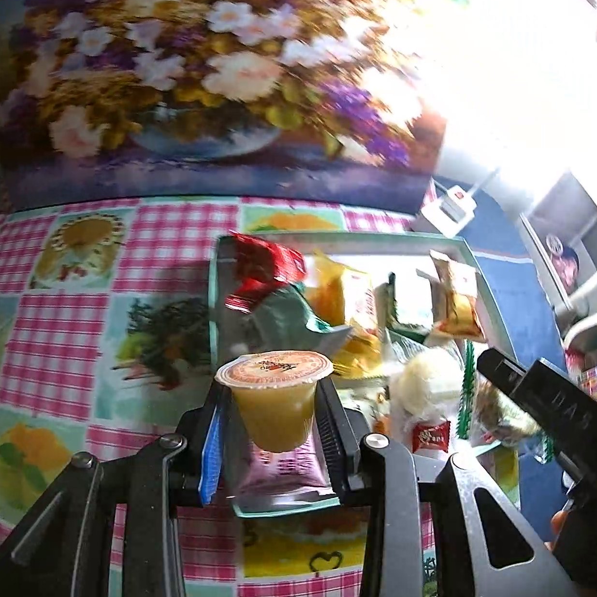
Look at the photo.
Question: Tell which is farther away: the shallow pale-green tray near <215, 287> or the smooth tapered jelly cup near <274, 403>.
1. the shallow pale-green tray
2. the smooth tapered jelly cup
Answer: 1.

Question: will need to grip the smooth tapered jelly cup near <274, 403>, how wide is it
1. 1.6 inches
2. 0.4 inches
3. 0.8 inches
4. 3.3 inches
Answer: 1.

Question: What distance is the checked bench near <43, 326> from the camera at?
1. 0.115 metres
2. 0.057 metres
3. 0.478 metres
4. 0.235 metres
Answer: 4.

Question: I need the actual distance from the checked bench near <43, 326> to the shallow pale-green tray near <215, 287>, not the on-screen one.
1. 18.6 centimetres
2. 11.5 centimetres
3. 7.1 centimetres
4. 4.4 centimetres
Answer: 1.

